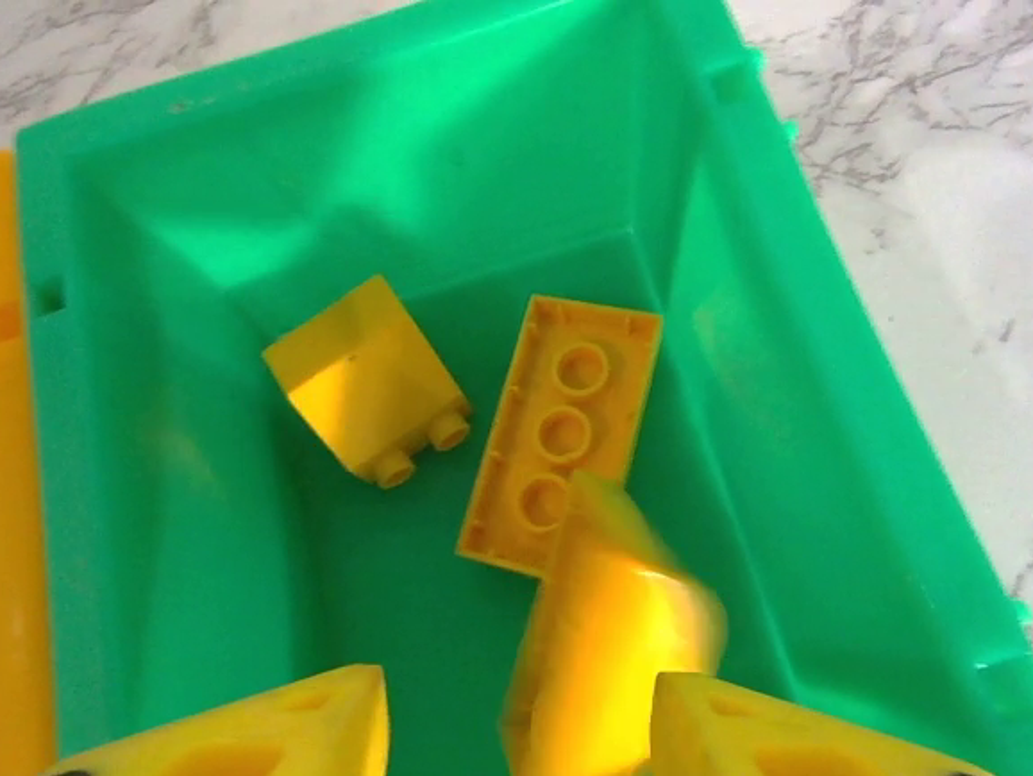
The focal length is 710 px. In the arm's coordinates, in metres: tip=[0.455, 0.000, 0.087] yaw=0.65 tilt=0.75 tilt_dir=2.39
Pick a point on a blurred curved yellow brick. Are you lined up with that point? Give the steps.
Blurred curved yellow brick: at (608, 700)
Spot straight below the gripper: (542, 697)
Error right in the image ≈ 0.010 m
Error up in the image ≈ 0.000 m
Image right, in the arm's axes = (cos(yaw), sin(yaw)) = (cos(0.65), sin(0.65)) = (0.796, 0.605)
Image up, in the arm's axes = (-sin(yaw), cos(yaw)) = (-0.605, 0.796)
Move = error right × image right + error up × image up = 0.010 × (0.796, 0.605) + 0.000 × (-0.605, 0.796) = (0.008, 0.006) m
New position = tip + move = (0.455, 0.000) + (0.008, 0.006) = (0.463, 0.006) m
Distance to move = √(0.008² + 0.006²) = 0.010 m
Lined up (within 0.02 m)? 0.010 < 0.02, so yes
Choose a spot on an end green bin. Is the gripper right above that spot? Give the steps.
End green bin: at (803, 358)
Spot straight below the gripper: (542, 697)
Error right in the image ≈ 0.040 m
Error up in the image ≈ 0.046 m
Image right, in the arm's axes = (cos(yaw), sin(yaw)) = (cos(0.65), sin(0.65)) = (0.796, 0.605)
Image up, in the arm's axes = (-sin(yaw), cos(yaw)) = (-0.605, 0.796)
Move = error right × image right + error up × image up = 0.040 × (0.796, 0.605) + 0.046 × (-0.605, 0.796) = (0.004, 0.061) m
New position = tip + move = (0.455, 0.000) + (0.004, 0.061) = (0.459, 0.061) m
Distance to move = √(0.004² + 0.061²) = 0.061 m
Lined up (within 0.02 m)? 0.061 ≥ 0.02, so no
